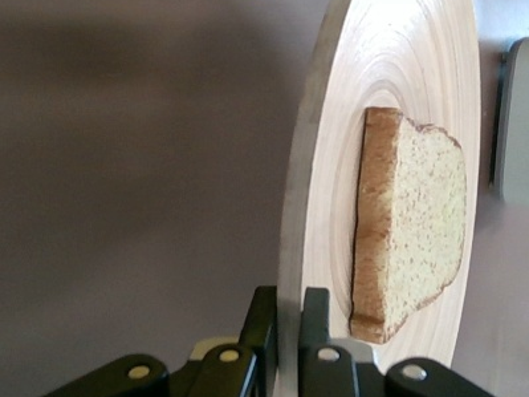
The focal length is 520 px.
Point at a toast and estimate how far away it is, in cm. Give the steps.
Pixel: (418, 215)
Edge pixels: (401, 327), (418, 123)
Size in the image = sqrt((418 - 401)^2 + (327 - 123)^2) = 205 px
Real size ≈ 10.5 cm
Depth = focal length * real size / size in the image = 520 * 10.5 / 205 = 26.6 cm
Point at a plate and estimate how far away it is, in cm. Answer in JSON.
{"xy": [405, 19], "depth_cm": 26.2}
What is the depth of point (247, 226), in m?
0.369
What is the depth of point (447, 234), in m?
0.321
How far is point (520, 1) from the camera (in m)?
0.738
